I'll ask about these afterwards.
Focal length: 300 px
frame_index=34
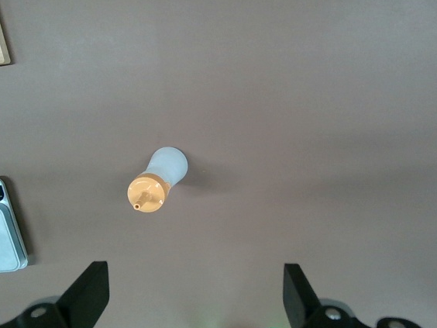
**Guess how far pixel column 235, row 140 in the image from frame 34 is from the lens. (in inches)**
21.8 inches

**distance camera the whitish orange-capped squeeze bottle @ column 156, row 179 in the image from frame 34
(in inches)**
16.3 inches

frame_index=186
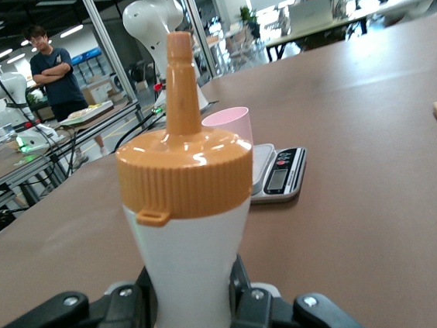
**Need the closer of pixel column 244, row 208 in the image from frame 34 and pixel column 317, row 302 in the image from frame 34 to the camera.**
Pixel column 317, row 302 in the image from frame 34

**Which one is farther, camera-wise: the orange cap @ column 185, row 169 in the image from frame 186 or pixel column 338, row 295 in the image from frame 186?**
Pixel column 338, row 295 in the image from frame 186

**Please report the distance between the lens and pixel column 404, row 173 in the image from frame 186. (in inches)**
15.6 inches

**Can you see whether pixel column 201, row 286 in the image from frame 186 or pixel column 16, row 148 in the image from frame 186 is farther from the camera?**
Pixel column 16, row 148 in the image from frame 186

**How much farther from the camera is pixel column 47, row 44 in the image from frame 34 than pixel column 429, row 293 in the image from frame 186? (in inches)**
10.8 inches

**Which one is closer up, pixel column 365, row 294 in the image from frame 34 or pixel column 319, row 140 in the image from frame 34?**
Pixel column 319, row 140 in the image from frame 34

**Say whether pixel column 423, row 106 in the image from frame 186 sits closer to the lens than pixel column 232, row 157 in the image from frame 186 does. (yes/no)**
No

